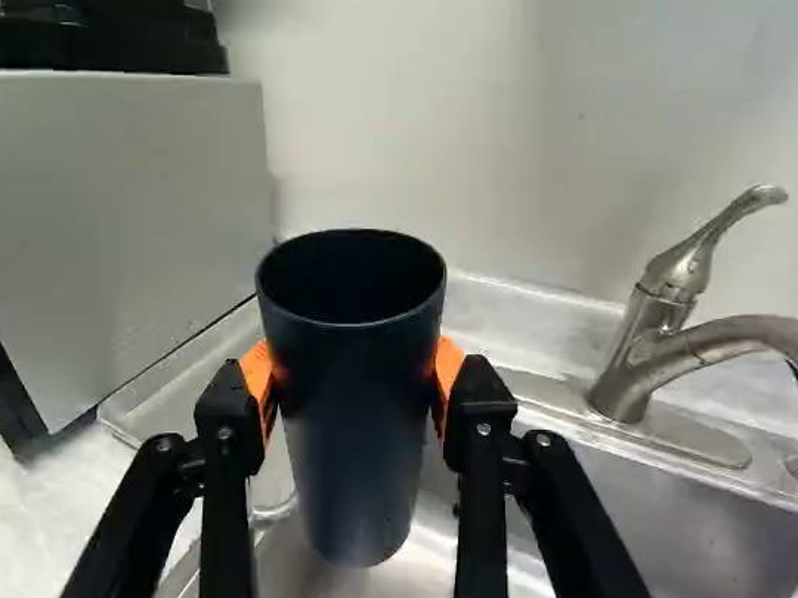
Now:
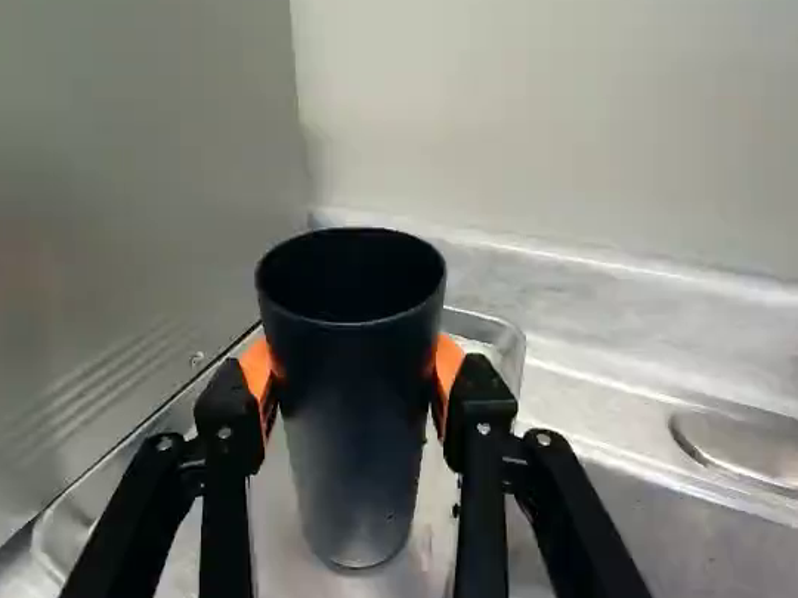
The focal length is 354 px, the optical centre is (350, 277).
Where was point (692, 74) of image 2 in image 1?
[496, 165]
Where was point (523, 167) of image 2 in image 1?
[411, 212]
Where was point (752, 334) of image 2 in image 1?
[544, 321]
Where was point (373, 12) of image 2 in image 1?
[318, 109]
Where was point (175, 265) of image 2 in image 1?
[185, 264]
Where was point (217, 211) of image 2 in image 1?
[212, 233]
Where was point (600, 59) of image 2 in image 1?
[447, 153]
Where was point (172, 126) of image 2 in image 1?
[190, 186]
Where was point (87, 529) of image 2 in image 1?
[126, 415]
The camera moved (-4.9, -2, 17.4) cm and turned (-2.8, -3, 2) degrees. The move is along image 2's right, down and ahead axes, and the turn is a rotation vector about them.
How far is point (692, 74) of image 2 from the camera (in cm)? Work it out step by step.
Same point in image 1: (496, 165)
Lens distortion: too large to triangulate
Depth ≈ 24.8 cm
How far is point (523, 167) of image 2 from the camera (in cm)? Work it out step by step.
Same point in image 1: (411, 212)
Lens distortion: small
Without the rotation = (411, 212) rotated by (2.8, 3, -2) degrees = (428, 191)
Shift in x = 428 - 523 = -95 px
Pixels from centre = 428 - 350 = 78 px
Depth = (focal length × move right - pixels from centre × move ahead) / shift = (354 × (-4.9) - 78 × 17.4) / (-95) = (-1734.6 - 1357.2) / (-95) = -3091.8 / (-95) = 32.5 cm
